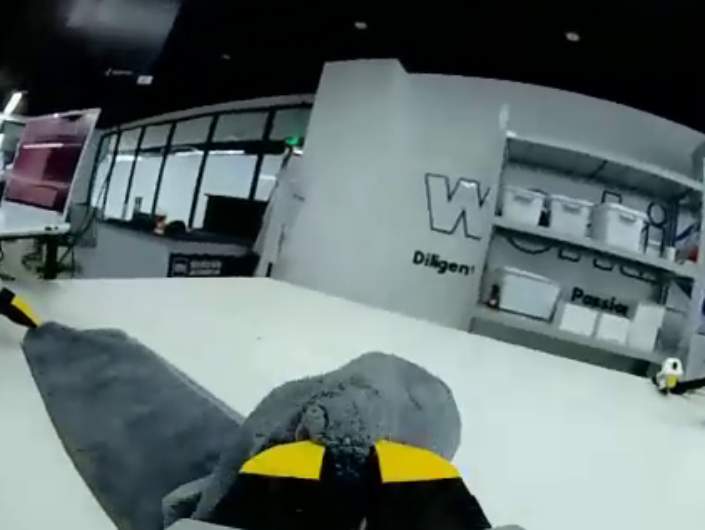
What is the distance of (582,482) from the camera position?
27.3cm

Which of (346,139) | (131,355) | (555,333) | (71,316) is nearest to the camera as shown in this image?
(131,355)

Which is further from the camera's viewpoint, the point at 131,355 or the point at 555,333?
the point at 555,333

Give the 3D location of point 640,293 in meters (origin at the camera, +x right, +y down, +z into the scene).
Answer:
(2.232, 0.189, 2.056)

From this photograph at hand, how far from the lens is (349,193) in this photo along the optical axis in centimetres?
290.5

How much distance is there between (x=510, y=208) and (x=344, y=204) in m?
1.356

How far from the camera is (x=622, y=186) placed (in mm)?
2105

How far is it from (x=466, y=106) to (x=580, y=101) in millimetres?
1021

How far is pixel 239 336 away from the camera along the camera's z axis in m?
0.577

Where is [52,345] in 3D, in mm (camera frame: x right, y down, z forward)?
(-367, 94, 309)

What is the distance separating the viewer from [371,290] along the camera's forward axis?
2.888 meters

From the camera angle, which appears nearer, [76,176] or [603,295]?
[76,176]

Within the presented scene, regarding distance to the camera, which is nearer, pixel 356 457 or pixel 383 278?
pixel 356 457

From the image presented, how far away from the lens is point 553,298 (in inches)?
80.75

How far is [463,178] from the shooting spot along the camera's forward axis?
8.753 ft

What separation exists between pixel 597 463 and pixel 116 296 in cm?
86.8

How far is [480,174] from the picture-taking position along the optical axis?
2620 millimetres

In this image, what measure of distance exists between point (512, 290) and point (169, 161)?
4.992 m

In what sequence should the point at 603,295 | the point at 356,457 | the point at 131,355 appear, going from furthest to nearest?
the point at 603,295, the point at 131,355, the point at 356,457

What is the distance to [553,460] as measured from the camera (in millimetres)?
323

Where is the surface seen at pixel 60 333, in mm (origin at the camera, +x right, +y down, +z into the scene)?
(-370, 83, 330)

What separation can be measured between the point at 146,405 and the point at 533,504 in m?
0.381

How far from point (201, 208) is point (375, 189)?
2.750 metres
